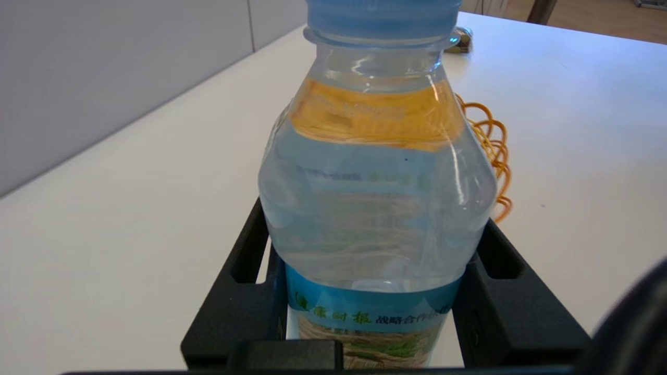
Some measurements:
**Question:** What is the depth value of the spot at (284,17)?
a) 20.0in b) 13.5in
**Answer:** a)

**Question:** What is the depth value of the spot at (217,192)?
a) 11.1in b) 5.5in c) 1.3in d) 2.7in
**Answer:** a)

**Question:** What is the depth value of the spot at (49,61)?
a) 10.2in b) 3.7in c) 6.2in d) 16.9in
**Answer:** a)

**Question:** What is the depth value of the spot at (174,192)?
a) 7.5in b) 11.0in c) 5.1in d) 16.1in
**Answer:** b)

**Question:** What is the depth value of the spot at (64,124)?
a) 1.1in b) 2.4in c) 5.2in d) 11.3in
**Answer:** d)

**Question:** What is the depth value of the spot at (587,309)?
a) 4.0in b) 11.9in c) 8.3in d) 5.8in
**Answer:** c)

